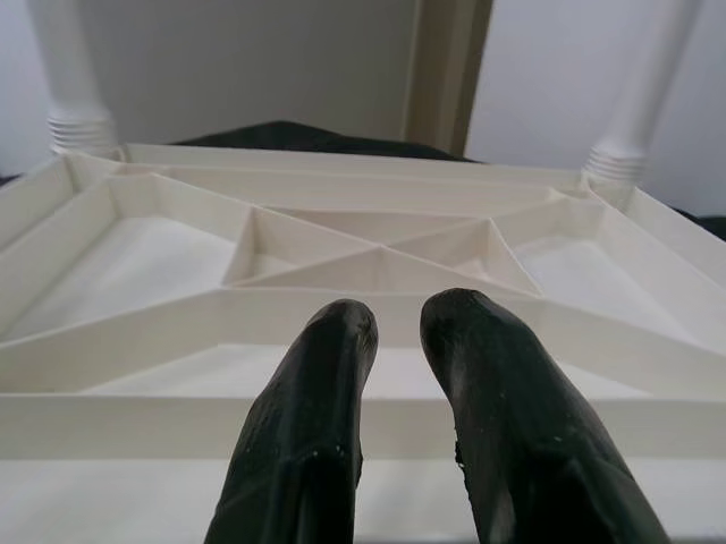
I'd like the distance from the camera to point 290,211. (in cm) Round it. Say it as you would aloud.
twenty-six centimetres
please estimate depth for point 220,295
(in cm) Round it. Say it as you would aloud.
nineteen centimetres
What is the depth value of point 484,277? (in cm) Round it. Say it as you would aloud.
twenty-seven centimetres
How far back from point 335,249 is point 616,262 along the optical axis? (in cm) Round it. Say it as you would aloud.
six centimetres
distance from camera to point 125,373? (in cm) Round it. Say it as you would aloud.
eighteen centimetres
camera to point 277,414 distance pls
(in cm) Round it. Say it as you would aloud.
six centimetres
